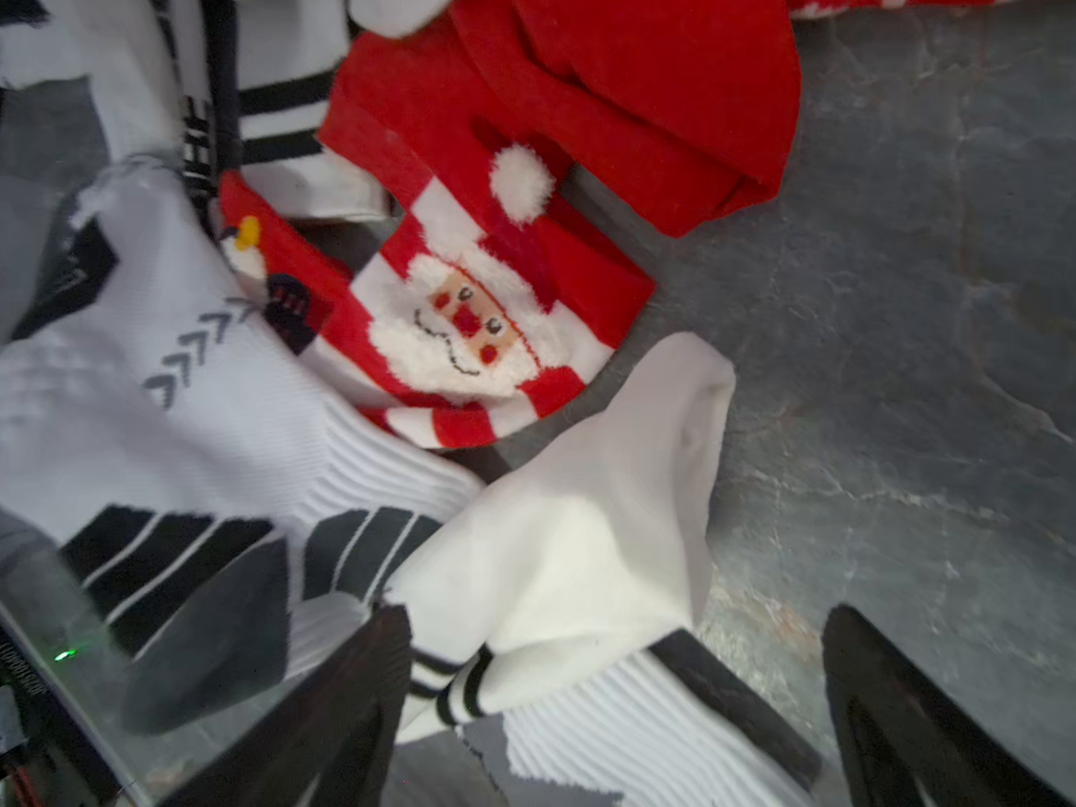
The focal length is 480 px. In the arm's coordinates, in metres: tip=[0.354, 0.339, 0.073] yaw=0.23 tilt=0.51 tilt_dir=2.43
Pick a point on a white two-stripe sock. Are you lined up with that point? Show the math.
White two-stripe sock: pixel (589, 513)
Spot straight below the gripper: (645, 578)
Error right in the image ~ -0.014 m
Error up in the image ~ 0.014 m
Image right, in the arm's axes = (cos(yaw), sin(yaw)) = (cos(0.23), sin(0.23)) = (0.974, 0.228)
Image up, in the arm's axes = (-sin(yaw), cos(yaw)) = (-0.228, 0.974)
Move = error right * image right + error up * image up = -0.014 * (0.974, 0.228) + 0.014 * (-0.228, 0.974) = (-0.017, 0.010) m
Target = tip + move = (0.354, 0.339) + (-0.017, 0.010) = (0.337, 0.349) m
Distance to move = sqrt((-0.017)**2 + 0.010**2) = 0.01972 m
Lined up (within 0.02 m)? 0.01972 < 0.02, so yes
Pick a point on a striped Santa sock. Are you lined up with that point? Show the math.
Striped Santa sock: pixel (470, 325)
Spot straight below the gripper: (645, 578)
Error right in the image ~ -0.061 m
Error up in the image ~ 0.059 m
Image right, in the arm's axes = (cos(yaw), sin(yaw)) = (cos(0.23), sin(0.23)) = (0.974, 0.228)
Image up, in the arm's axes = (-sin(yaw), cos(yaw)) = (-0.228, 0.974)
Move = error right * image right + error up * image up = -0.061 * (0.974, 0.228) + 0.059 * (-0.228, 0.974) = (-0.073, 0.044) m
Target = tip + move = (0.354, 0.339) + (-0.073, 0.044) = (0.281, 0.383) m
Distance to move = sqrt((-0.073)**2 + 0.044**2) = 0.085 m
Lined up (within 0.02 m)? 0.085 >= 0.02, so no
